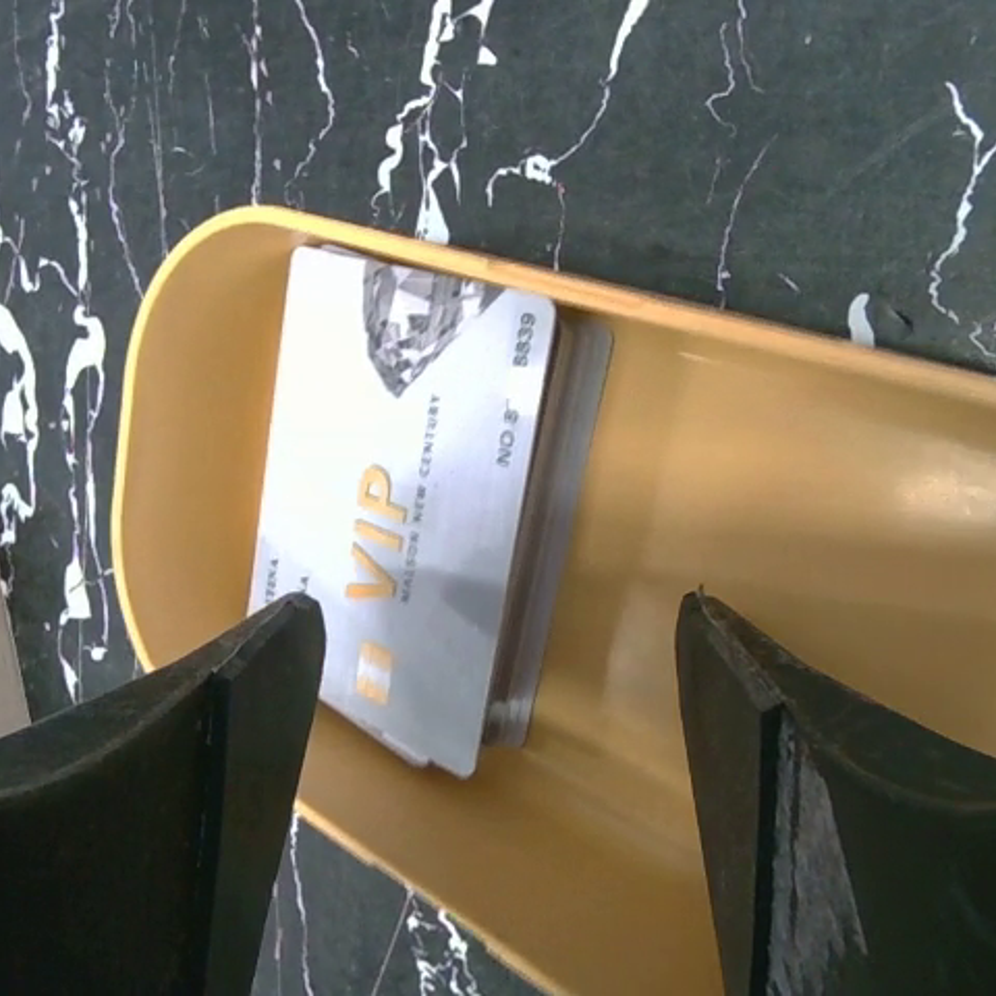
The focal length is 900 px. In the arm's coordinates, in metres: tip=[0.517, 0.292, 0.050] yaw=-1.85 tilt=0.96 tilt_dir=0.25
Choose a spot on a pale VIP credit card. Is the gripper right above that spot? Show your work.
Pale VIP credit card: at (413, 357)
Going straight down, the gripper lands at: (527, 604)
Gap right in the image ≈ -0.017 m
Gap up in the image ≈ 0.043 m
Image right, in the arm's axes = (cos(yaw), sin(yaw)) = (cos(-1.85), sin(-1.85)) = (-0.276, -0.961)
Image up, in the arm's axes = (-sin(yaw), cos(yaw)) = (0.961, -0.276)
Move = gap right * image right + gap up * image up = -0.017 * (-0.276, -0.961) + 0.043 * (0.961, -0.276) = (0.046, 0.004) m
Target = tip + move = (0.517, 0.292) + (0.046, 0.004) = (0.563, 0.296) m
Length of the move = sqrt(0.046^2 + 0.004^2) = 0.046 m
Lined up (within 0.02 m)? 0.046 >= 0.02, so no
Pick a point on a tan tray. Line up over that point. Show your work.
Tan tray: at (970, 544)
Going straight down, the gripper lands at: (527, 604)
Gap right in the image ≈ 0.068 m
Gap up in the image ≈ 0.013 m
Image right, in the arm's axes = (cos(yaw), sin(yaw)) = (cos(-1.85), sin(-1.85)) = (-0.276, -0.961)
Image up, in the arm's axes = (-sin(yaw), cos(yaw)) = (0.961, -0.276)
Move = gap right * image right + gap up * image up = 0.068 * (-0.276, -0.961) + 0.013 * (0.961, -0.276) = (-0.006, -0.069) m
Target = tip + move = (0.517, 0.292) + (-0.006, -0.069) = (0.511, 0.223) m
Length of the move = sqrt((-0.006)^2 + (-0.069)^2) = 0.069 m
Lined up before the move (within 0.02 m)? 0.069 >= 0.02, so no
